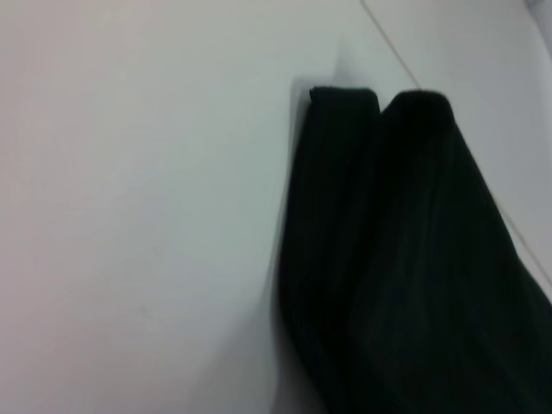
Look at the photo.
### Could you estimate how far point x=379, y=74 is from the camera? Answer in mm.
324 mm

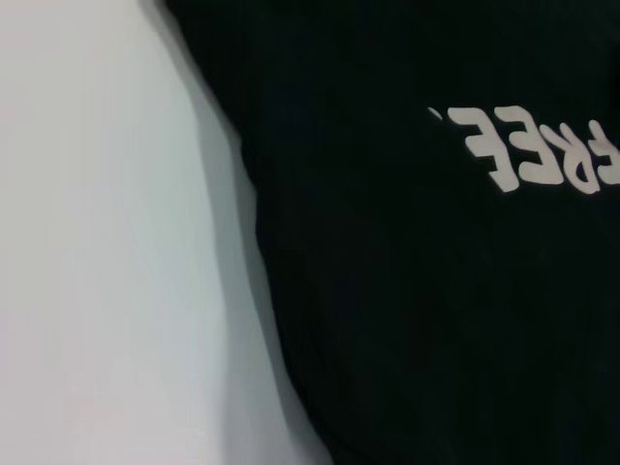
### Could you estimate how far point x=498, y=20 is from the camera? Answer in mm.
384 mm

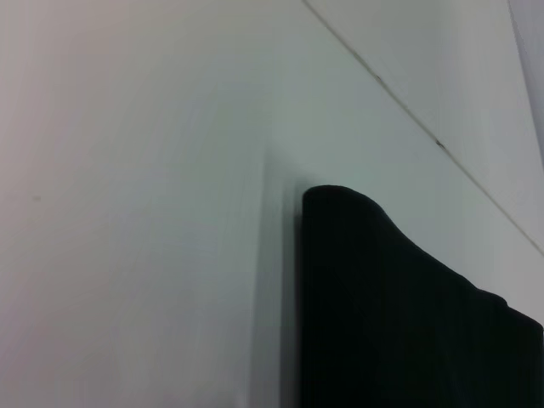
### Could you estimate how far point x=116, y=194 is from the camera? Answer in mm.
165 mm

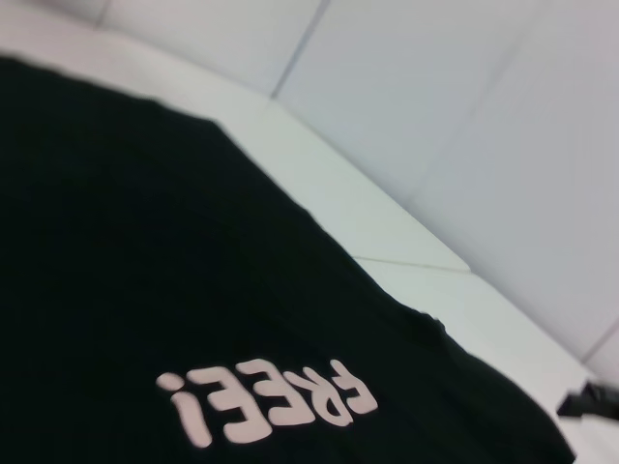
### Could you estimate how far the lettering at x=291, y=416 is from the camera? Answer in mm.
341 mm

